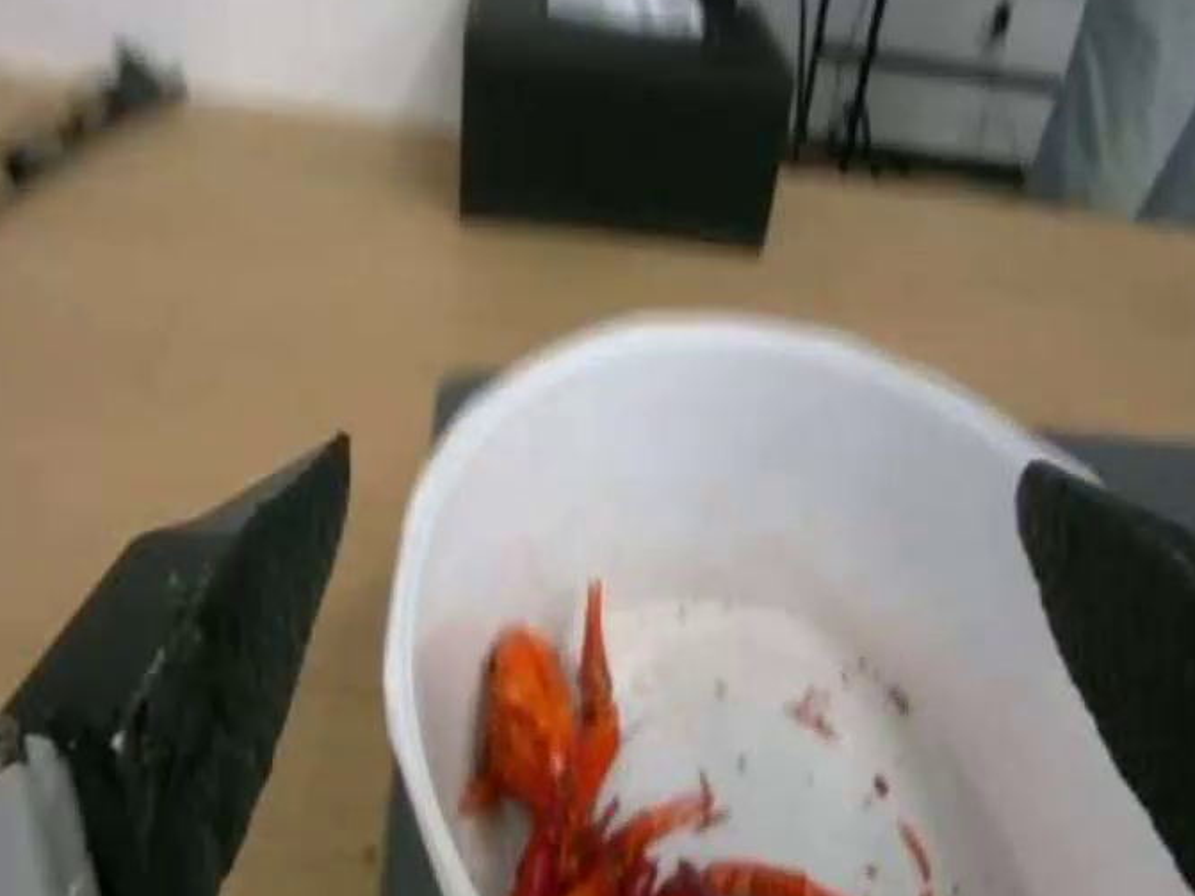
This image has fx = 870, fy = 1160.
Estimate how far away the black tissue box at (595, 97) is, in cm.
52.6
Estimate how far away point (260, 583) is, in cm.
10.3
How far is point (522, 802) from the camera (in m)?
0.274
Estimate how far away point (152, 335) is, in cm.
43.6
